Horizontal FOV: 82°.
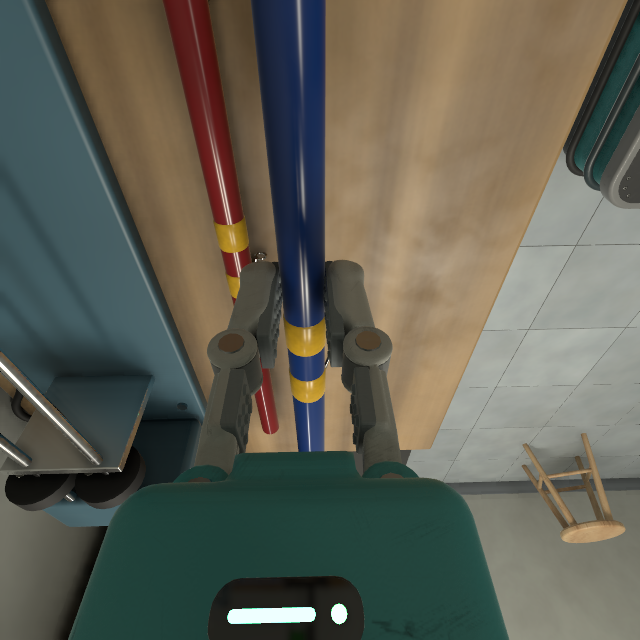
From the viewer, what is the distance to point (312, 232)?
0.341 feet

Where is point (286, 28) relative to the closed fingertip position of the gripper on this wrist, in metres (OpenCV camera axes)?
(-0.001, -0.050, -0.049)

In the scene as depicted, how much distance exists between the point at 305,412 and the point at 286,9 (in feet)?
0.466

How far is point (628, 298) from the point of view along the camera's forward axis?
4.371 feet

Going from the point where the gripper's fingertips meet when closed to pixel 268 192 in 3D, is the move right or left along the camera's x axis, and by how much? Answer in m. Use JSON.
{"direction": "left", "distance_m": 0.020}

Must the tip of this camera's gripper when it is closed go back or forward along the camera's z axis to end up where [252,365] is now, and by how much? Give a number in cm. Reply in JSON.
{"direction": "back", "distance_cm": 2.4}

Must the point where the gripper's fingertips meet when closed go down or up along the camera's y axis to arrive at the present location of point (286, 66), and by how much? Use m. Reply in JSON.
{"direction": "up", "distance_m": 0.046}

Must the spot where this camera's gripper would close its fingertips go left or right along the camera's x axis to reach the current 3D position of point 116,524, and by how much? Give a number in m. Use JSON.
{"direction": "left", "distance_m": 0.024}

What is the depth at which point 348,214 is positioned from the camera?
0.631ft

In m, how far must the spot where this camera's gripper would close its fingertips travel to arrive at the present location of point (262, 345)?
0.025

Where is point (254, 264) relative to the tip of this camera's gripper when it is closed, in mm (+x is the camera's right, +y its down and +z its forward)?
(-16, -12, 1)

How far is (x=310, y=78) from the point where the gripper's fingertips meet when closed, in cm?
6.1

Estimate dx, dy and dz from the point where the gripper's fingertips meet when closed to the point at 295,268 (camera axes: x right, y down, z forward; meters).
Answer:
(-0.002, -0.009, -0.008)

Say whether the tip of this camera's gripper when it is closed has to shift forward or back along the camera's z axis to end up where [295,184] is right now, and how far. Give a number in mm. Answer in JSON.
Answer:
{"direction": "back", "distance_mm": 27}

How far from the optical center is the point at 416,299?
0.772 ft

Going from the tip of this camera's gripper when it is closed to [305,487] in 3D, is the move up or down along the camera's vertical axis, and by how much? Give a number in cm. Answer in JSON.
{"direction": "down", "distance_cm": 3.3}

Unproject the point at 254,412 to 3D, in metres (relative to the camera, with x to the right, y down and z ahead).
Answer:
(-0.058, 0.082, 0.325)

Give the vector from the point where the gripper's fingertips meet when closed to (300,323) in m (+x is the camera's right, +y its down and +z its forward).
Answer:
(-0.001, 0.008, 0.008)
